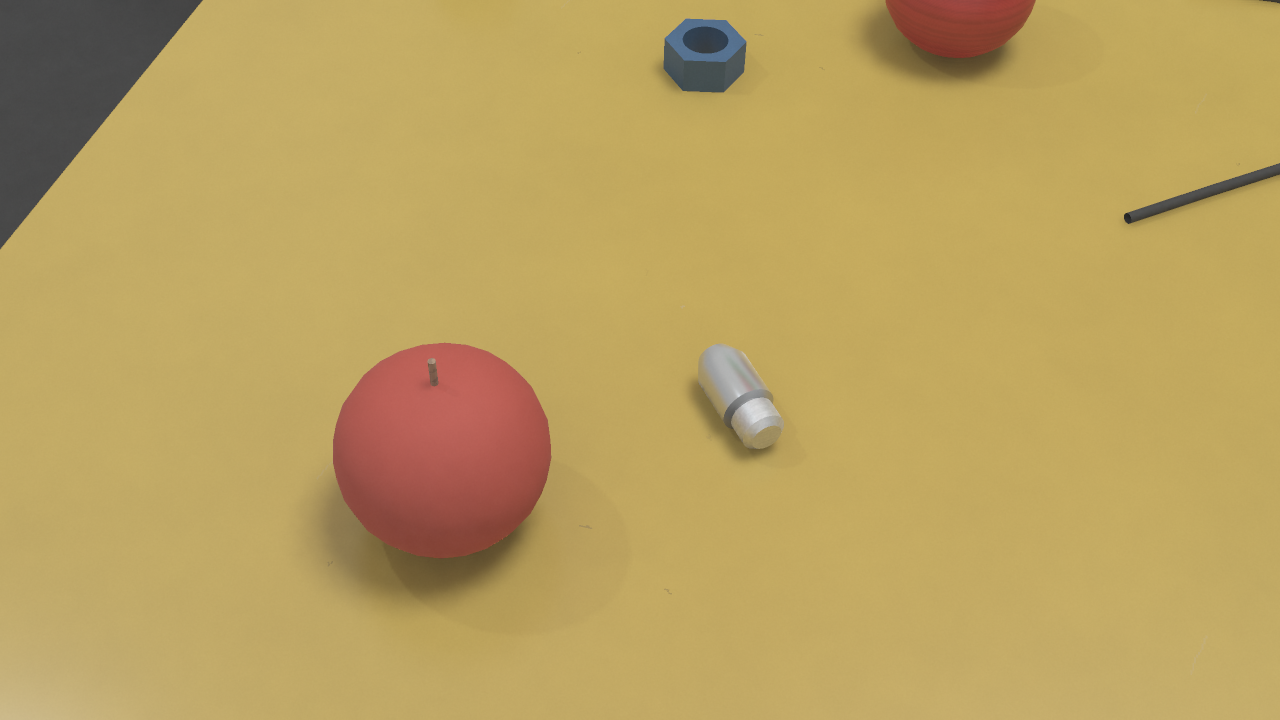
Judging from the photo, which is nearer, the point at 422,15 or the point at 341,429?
the point at 341,429

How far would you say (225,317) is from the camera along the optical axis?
568mm

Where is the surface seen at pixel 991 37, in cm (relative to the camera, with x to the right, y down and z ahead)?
(15.6, -14.4, 65.9)

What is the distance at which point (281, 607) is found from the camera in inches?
18.89

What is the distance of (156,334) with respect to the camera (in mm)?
561

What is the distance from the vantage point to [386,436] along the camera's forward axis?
452mm

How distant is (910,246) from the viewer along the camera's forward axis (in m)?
0.60

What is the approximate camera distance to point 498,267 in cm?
58.9

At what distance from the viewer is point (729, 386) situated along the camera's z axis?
52.3cm

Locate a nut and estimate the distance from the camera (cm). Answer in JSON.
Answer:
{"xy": [704, 55], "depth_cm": 65.9}

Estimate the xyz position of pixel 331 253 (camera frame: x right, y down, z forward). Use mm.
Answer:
(-124, -43, 593)

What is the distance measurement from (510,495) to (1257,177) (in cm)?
36.6

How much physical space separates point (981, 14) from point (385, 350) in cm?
30.0

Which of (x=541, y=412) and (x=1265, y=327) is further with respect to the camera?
(x=1265, y=327)

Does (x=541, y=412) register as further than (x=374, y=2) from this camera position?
No

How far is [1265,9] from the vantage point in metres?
0.72

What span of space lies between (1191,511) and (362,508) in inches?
11.11

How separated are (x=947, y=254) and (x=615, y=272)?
13.5 centimetres
